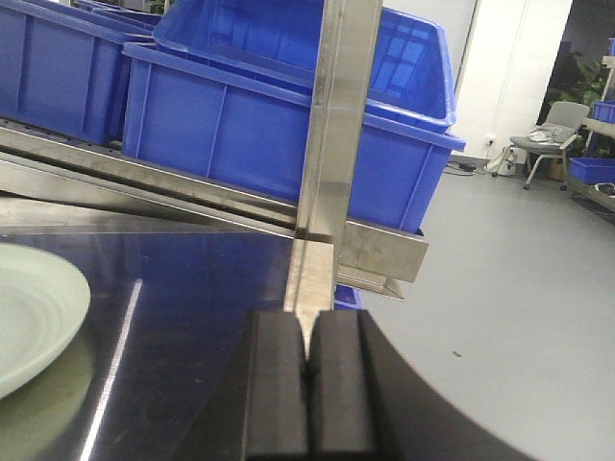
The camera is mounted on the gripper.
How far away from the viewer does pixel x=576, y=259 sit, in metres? about 2.495 m
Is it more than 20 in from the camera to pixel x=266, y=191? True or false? true
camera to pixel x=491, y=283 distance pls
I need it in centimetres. about 214.8 cm
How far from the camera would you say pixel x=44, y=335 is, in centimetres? about 34.7 cm
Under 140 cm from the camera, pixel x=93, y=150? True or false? true
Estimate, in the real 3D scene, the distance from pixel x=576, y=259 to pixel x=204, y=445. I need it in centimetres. about 280.7 cm
